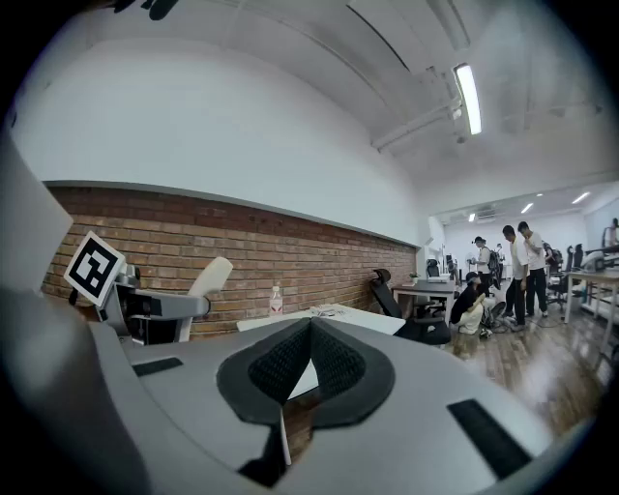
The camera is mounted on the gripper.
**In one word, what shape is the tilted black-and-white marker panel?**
Square

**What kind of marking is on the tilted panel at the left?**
It has a blocky black-and-white pattern, like a square fiducial marker, with a white border.

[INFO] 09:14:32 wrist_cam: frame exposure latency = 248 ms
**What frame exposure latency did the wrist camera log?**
The wrist camera logged a frame exposure latency of 248 ms.

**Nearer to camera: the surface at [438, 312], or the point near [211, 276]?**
The point near [211, 276] sits closer.

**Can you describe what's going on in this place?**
This is a bright indoor workspace with a wall that is part brick and part white. A gripper fills the foreground near a white table, and a group of people is gathered on the right, with one of them crouching. Desks and chairs are spread around the room behind them.

